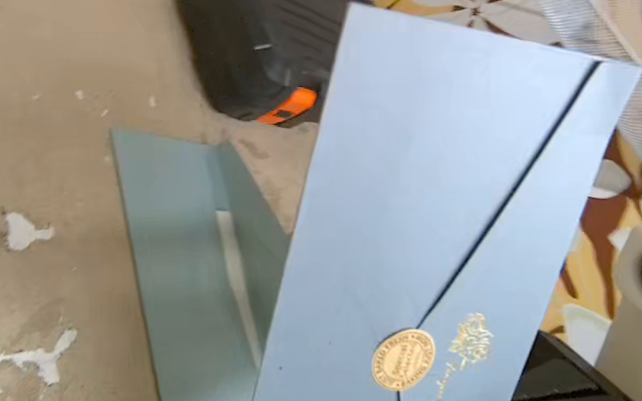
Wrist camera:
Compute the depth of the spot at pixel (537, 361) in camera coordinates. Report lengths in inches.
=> 11.0
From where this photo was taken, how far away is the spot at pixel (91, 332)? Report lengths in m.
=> 0.303
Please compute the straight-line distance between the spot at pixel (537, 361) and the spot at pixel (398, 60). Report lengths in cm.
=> 17.2
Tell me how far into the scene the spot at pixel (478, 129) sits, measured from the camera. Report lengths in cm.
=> 18.5
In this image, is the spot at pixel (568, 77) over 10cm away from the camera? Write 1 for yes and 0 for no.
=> 1
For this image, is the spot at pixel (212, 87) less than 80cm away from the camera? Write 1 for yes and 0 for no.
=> 1
